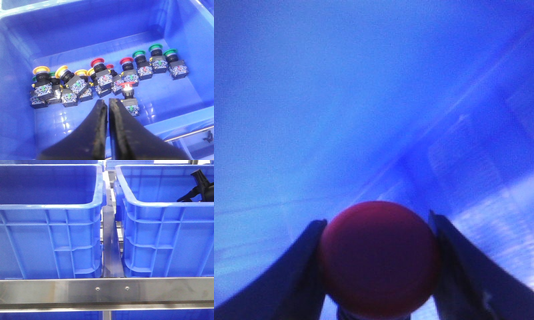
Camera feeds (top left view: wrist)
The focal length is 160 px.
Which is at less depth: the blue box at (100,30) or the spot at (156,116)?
The spot at (156,116), I think.
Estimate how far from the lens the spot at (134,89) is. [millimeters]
It's 424 millimeters away.
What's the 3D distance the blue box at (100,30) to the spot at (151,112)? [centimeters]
I get 25.8 centimeters.
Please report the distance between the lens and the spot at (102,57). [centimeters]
Estimated at 48.3 centimeters.
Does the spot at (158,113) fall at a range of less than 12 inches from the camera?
No.
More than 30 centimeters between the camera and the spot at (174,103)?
Yes.
